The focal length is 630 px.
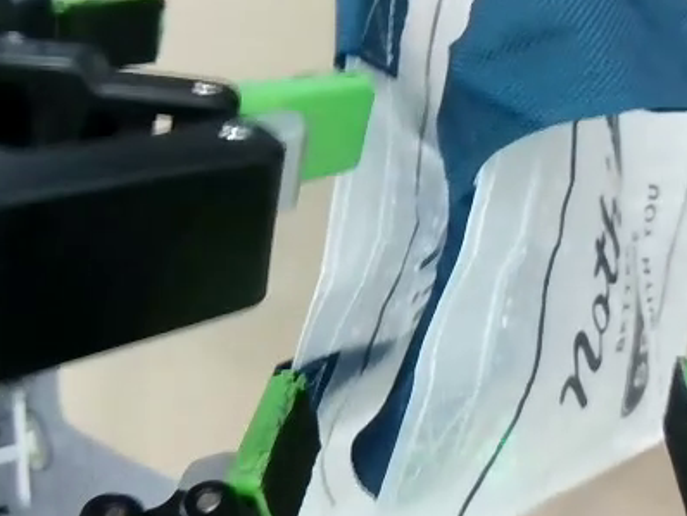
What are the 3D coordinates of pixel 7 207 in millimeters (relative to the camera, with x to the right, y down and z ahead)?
(-41, -5, 68)

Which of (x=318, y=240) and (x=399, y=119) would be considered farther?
(x=318, y=240)

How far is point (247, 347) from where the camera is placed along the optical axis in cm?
49.8

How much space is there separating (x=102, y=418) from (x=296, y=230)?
11.46 inches

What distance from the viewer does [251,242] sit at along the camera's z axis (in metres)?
0.097

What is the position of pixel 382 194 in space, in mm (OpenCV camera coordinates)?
(10, -16, 156)

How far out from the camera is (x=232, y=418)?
0.507m

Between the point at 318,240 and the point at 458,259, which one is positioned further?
the point at 318,240

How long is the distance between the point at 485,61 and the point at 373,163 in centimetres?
4.2

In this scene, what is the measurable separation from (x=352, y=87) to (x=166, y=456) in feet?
1.632

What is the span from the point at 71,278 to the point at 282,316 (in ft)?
1.340

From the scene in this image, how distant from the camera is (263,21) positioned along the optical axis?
1.656ft

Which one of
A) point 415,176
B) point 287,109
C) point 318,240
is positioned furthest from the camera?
point 318,240

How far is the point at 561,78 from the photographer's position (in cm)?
11.4

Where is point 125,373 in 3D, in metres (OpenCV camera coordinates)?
(-0.207, 0.109, 0.563)

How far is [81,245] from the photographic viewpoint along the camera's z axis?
7.8 centimetres

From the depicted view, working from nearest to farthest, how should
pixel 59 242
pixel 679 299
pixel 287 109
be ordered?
1. pixel 59 242
2. pixel 287 109
3. pixel 679 299

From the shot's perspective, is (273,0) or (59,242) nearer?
(59,242)

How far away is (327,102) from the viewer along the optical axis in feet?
0.402

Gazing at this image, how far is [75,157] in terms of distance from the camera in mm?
78

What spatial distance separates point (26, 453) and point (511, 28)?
2.028 m

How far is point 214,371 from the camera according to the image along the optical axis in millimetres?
514

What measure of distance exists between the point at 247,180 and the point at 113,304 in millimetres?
27
